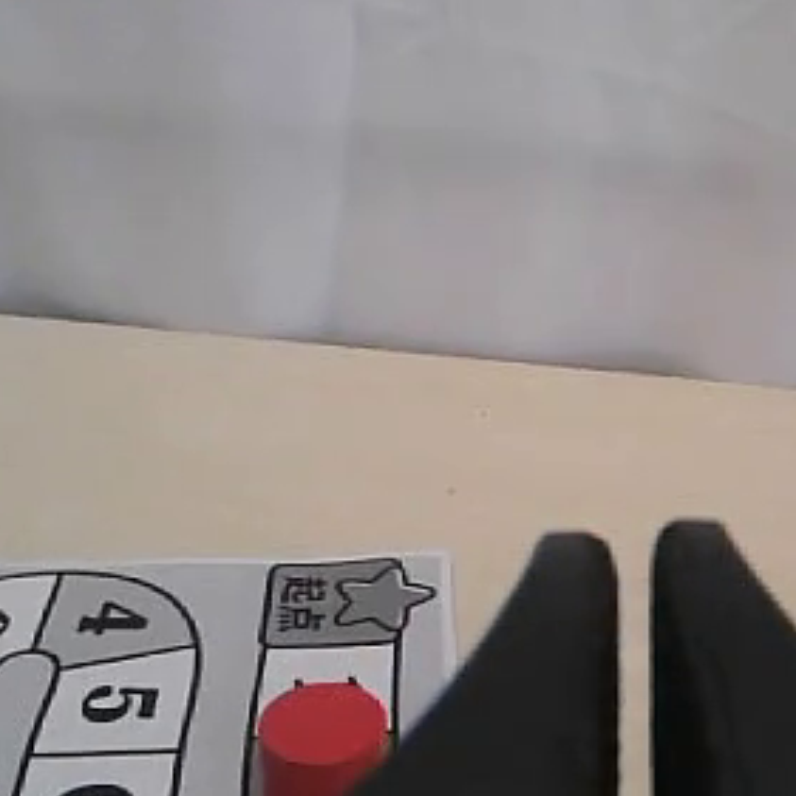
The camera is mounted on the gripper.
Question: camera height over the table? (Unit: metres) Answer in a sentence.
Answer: It's 0.304 metres up.

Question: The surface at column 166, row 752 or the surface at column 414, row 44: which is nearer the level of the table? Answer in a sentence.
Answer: It's the surface at column 166, row 752.

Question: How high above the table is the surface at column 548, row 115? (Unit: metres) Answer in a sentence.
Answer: Its height is 0.133 metres.

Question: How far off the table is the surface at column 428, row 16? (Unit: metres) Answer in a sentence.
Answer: Its height is 0.177 metres.

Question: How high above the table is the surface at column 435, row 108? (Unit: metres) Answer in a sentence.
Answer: Its height is 0.132 metres.

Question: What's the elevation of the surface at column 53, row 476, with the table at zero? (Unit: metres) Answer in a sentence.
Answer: Its height is 0.000 metres.

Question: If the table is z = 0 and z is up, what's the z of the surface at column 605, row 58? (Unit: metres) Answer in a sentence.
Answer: It's 0.164 metres up.

